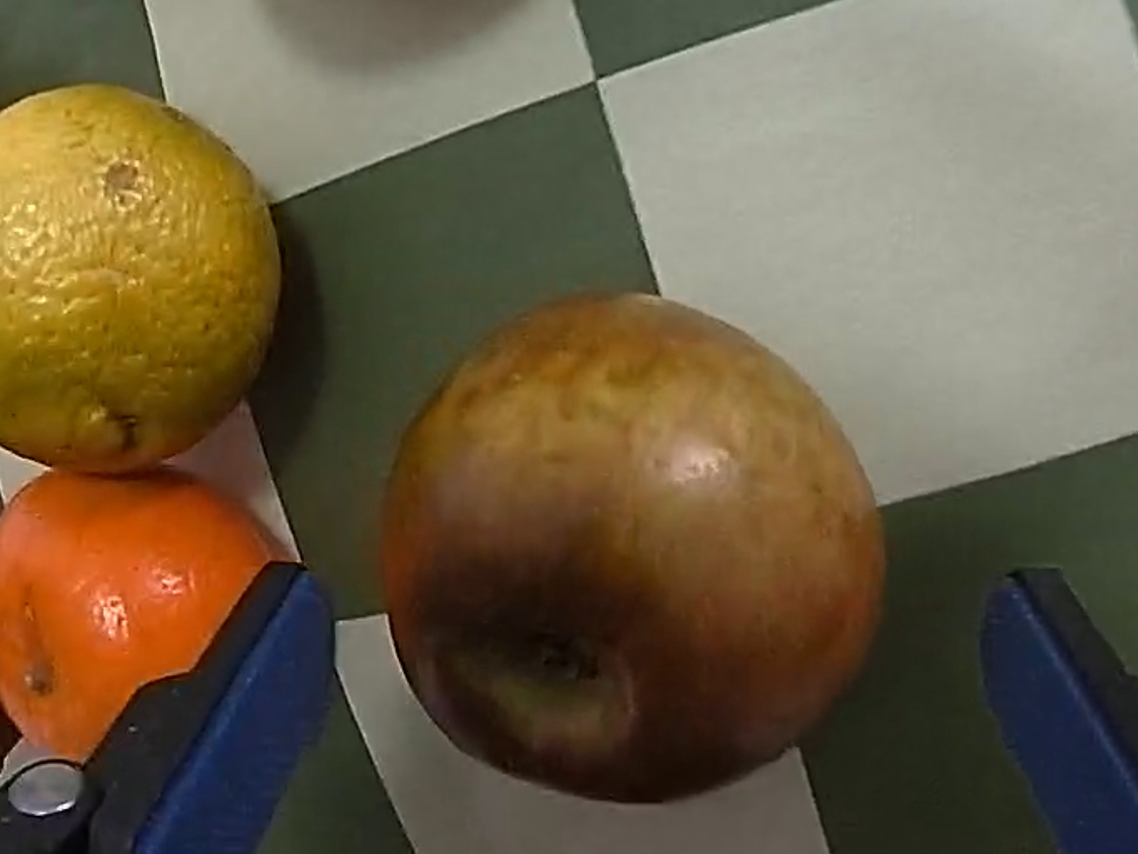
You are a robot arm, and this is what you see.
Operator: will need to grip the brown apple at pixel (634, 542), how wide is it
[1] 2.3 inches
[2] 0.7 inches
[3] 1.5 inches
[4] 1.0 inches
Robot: [1]
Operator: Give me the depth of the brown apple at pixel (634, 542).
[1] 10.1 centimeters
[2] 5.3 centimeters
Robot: [1]
